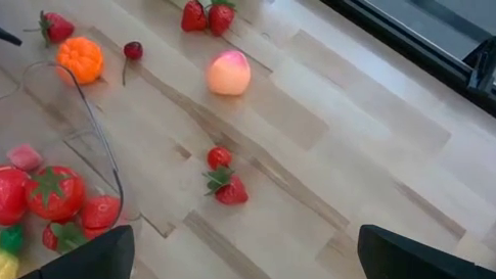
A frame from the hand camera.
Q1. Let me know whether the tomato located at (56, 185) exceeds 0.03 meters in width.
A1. yes

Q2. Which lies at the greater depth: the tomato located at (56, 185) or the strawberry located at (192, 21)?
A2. It would be the strawberry.

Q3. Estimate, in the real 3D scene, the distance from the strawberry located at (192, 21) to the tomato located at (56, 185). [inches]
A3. Looks like 10 inches.

